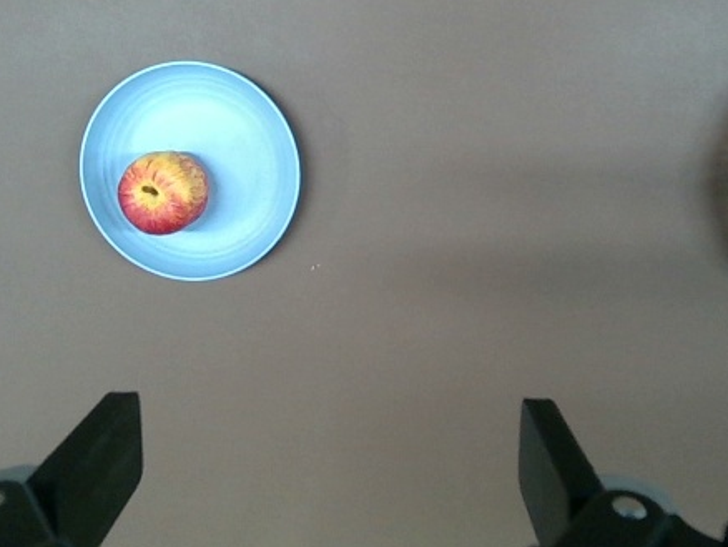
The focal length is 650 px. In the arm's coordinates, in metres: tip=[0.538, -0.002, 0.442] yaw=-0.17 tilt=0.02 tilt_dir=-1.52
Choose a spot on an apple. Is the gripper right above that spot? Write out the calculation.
Apple: pixel (162, 192)
Spot straight below the gripper: (359, 205)
Gap right in the picture ≈ -0.163 m
Gap up in the picture ≈ 0.024 m
Picture right, in the arm's axes = (cos(yaw), sin(yaw)) = (cos(-0.17), sin(-0.17)) = (0.986, -0.169)
Picture up, in the arm's axes = (-sin(yaw), cos(yaw)) = (0.169, 0.986)
Move = gap right * picture right + gap up * picture up = -0.163 * (0.986, -0.169) + 0.024 * (0.169, 0.986) = (-0.157, 0.051) m
Goal = tip + move = (0.538, -0.002) + (-0.157, 0.051) = (0.381, 0.049) m
Distance to move = sqrt((-0.157)^2 + 0.051^2) = 0.165 m
Lined up (within 0.02 m)? 0.165 >= 0.02, so no
